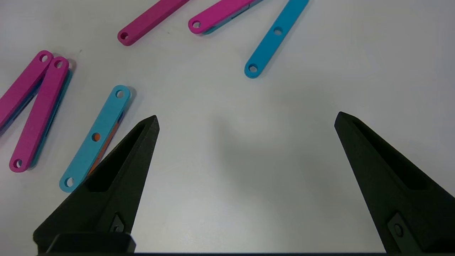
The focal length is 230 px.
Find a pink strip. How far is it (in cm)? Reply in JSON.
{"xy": [54, 77], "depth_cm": 24.8}
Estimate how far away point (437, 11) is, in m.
0.248
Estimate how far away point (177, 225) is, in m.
0.222
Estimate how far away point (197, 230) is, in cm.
22.0
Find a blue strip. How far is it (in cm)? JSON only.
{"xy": [255, 60], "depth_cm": 24.1}
